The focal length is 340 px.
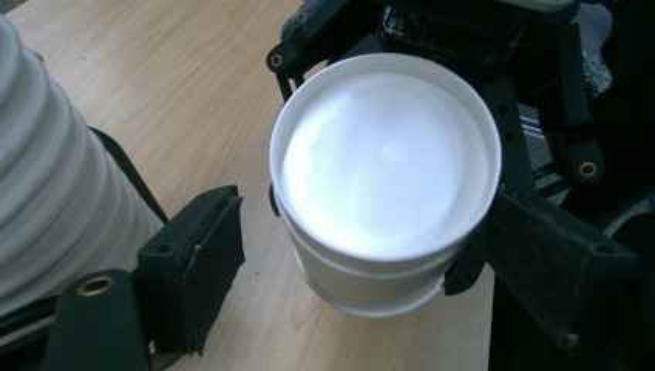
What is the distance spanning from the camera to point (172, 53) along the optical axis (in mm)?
380

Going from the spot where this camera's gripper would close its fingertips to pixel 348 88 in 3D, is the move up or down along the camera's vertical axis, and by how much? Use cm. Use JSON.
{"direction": "up", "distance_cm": 3.4}

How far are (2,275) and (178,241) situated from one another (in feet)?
0.24

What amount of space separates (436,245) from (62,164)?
0.11 m

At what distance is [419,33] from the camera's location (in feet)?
0.38

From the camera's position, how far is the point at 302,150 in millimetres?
87

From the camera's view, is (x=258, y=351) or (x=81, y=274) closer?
(x=81, y=274)

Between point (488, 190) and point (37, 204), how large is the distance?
0.411 ft

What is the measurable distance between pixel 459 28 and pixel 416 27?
0.55 inches

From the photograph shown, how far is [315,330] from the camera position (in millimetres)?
230

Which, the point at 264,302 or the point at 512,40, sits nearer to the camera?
the point at 512,40

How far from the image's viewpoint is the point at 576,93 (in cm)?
10.7

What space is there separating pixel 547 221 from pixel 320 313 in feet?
0.62

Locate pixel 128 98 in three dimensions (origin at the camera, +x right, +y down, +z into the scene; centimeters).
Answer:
(-20.3, -8.9, 34.0)

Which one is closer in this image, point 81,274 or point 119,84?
point 81,274

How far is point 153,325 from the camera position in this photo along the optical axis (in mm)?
68

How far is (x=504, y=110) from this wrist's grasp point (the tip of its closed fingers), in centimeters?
6.3

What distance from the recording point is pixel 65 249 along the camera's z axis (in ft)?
0.37

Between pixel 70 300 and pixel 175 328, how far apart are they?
1.9 centimetres

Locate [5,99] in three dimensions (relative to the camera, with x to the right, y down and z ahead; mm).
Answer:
(-82, -22, 84)

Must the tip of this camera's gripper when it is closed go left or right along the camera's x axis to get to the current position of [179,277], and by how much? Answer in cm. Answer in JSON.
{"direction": "left", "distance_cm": 3.9}

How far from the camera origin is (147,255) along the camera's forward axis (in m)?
0.07

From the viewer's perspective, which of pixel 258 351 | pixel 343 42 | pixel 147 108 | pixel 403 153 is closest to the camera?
pixel 403 153

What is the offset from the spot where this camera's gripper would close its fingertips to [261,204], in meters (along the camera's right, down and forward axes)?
(-0.065, 0.009, 0.168)

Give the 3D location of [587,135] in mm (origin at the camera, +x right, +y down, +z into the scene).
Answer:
(86, -17, 110)

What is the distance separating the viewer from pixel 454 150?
0.276 feet

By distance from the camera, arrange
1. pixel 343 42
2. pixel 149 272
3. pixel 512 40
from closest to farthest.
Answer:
1. pixel 149 272
2. pixel 512 40
3. pixel 343 42
